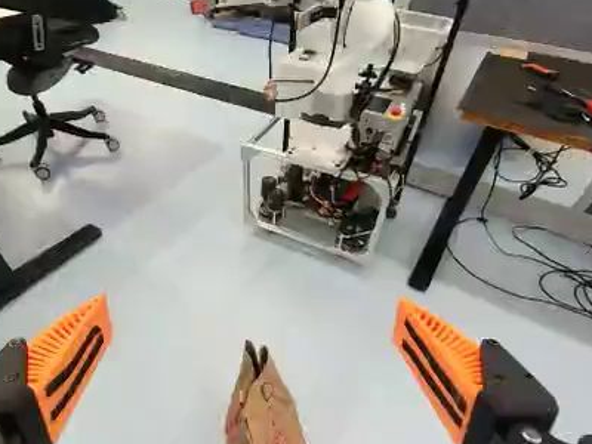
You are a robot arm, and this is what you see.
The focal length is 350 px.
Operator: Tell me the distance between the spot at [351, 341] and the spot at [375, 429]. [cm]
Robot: I'd say 25 cm.
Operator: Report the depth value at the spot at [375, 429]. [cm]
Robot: 92 cm or so.
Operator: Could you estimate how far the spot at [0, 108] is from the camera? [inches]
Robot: 83 in.
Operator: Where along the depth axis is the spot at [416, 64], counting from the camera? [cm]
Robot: The camera is 125 cm from the spot at [416, 64].
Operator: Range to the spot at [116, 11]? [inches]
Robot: It's about 146 in away.
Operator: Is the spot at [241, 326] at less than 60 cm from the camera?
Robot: nope
